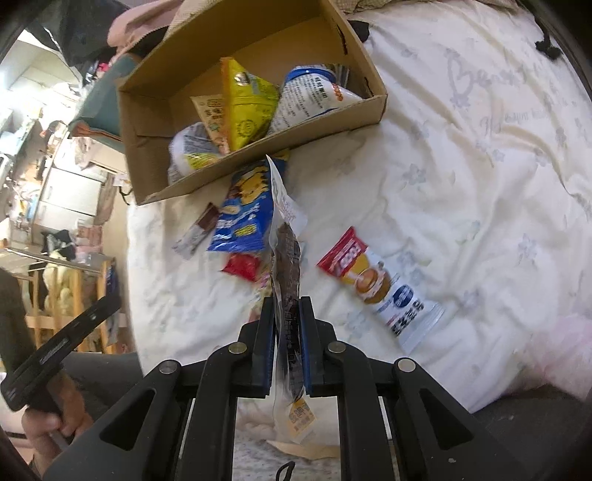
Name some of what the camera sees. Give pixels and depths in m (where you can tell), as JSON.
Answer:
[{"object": "dark chocolate sandwich biscuit", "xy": [287, 259]}, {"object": "box", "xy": [148, 147], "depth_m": 0.247}, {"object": "red-topped white pack", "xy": [381, 292], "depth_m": 0.158}]

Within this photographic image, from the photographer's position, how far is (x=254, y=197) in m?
0.210

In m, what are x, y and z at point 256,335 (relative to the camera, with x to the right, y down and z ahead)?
(-0.012, 0.035, 0.085)

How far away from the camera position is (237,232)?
205 millimetres

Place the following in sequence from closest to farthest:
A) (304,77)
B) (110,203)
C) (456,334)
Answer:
(456,334) < (304,77) < (110,203)

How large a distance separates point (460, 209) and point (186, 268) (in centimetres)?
31.0

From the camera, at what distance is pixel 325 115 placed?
13.9 centimetres

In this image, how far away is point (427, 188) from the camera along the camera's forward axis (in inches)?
6.45

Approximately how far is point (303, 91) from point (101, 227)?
8.272 feet

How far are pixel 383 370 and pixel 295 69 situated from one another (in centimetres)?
23.2

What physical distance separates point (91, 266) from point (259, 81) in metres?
1.744

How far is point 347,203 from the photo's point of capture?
7.83 inches

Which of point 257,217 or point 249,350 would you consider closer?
point 249,350

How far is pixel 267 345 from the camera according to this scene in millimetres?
79

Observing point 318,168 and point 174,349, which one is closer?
point 318,168

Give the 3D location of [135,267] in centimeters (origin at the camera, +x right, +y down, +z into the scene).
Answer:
(-27.7, 4.0, 35.1)

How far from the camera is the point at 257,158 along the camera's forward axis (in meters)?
0.223

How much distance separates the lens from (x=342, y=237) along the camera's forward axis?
19.1 cm
